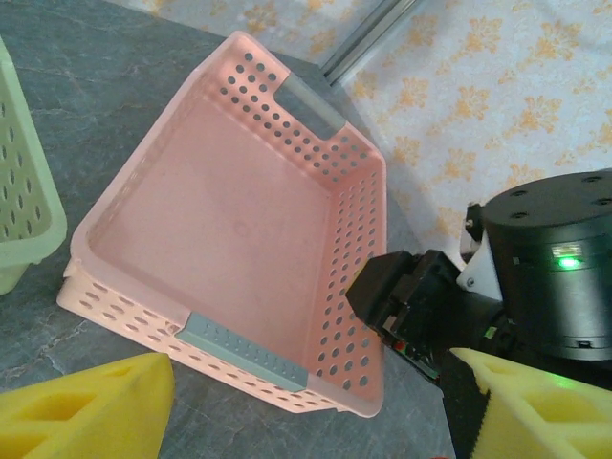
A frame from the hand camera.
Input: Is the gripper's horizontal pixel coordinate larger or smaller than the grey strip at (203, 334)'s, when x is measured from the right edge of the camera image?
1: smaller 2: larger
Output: 1
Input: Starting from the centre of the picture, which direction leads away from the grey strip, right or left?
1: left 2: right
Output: 2
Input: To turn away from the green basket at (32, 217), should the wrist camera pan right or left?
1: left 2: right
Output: 2
